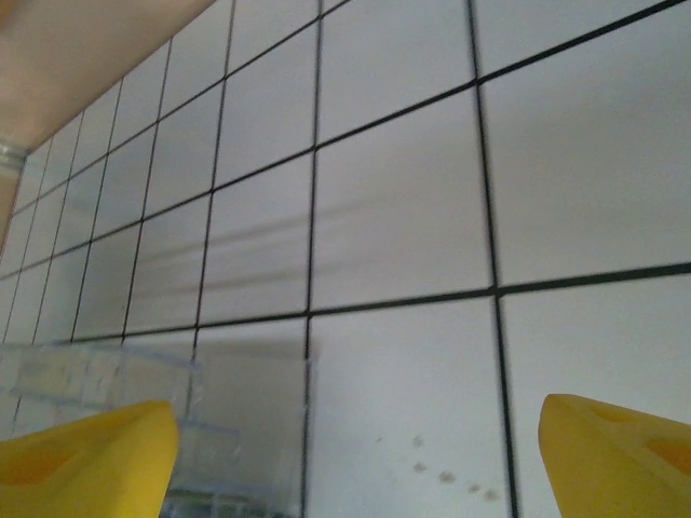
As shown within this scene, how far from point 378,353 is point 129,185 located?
325 mm

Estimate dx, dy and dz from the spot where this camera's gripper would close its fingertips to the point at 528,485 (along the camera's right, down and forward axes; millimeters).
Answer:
(62, 43, 54)

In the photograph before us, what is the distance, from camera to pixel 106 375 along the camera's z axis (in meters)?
0.341

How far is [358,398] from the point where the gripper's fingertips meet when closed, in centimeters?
10.7

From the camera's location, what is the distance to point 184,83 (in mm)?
384

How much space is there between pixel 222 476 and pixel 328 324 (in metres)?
0.107

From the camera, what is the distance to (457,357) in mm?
173

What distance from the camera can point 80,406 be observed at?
35.0cm

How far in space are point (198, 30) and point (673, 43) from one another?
37.6 centimetres

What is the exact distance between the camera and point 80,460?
0.066 meters

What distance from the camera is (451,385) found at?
0.171 m

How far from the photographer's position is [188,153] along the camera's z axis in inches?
13.70

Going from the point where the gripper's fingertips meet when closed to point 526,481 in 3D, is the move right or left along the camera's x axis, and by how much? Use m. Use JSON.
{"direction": "right", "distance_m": 0.061}

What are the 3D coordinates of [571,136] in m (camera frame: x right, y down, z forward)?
(0.089, -0.050, 0.166)

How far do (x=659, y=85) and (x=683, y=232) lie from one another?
56 mm

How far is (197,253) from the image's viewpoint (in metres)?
0.305

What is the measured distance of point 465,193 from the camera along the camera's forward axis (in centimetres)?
18.8

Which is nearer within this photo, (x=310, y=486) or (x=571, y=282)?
(x=571, y=282)

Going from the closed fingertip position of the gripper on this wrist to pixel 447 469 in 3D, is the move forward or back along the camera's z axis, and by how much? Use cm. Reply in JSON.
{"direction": "forward", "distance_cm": 7.1}

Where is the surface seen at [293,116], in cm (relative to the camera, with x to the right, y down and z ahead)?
(-3.4, -9.5, 27.5)

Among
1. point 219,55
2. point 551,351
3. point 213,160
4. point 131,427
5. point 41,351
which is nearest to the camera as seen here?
point 131,427

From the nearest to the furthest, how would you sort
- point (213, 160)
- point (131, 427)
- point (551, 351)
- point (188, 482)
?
point (131, 427), point (551, 351), point (188, 482), point (213, 160)

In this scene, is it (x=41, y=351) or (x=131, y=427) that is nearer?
(x=131, y=427)

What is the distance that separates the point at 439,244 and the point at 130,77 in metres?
0.445

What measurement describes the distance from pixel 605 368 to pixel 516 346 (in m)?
0.029

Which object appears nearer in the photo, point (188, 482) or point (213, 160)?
point (188, 482)

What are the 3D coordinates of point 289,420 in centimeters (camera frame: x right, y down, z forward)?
(-2.8, 8.0, 21.7)
